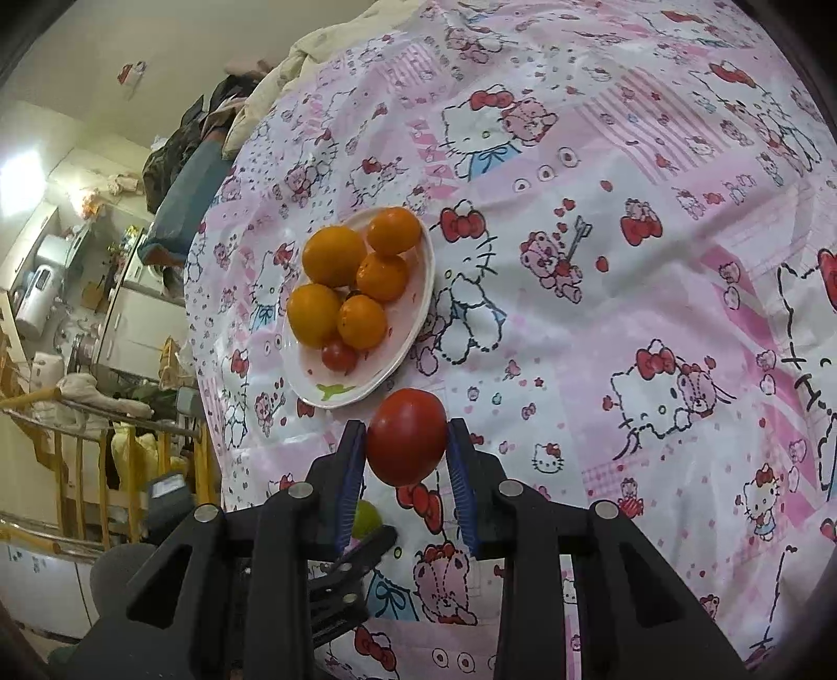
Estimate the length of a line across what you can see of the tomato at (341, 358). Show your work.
Actual size ≈ 3.3 cm
Endpoints: (324, 345), (353, 368)
Apparent size = √((353 - 324)² + (368 - 345)²) = 37 px
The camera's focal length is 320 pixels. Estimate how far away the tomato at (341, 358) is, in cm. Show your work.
Depth = focal length × actual size / apparent size = 320 × 3.3 / 37 = 28.5 cm
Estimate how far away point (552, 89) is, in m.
0.188
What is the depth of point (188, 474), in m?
1.486
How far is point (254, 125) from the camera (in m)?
0.646
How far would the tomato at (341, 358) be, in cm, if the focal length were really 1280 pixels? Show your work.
Depth = focal length × actual size / apparent size = 1280 × 3.3 / 37 = 114.2 cm
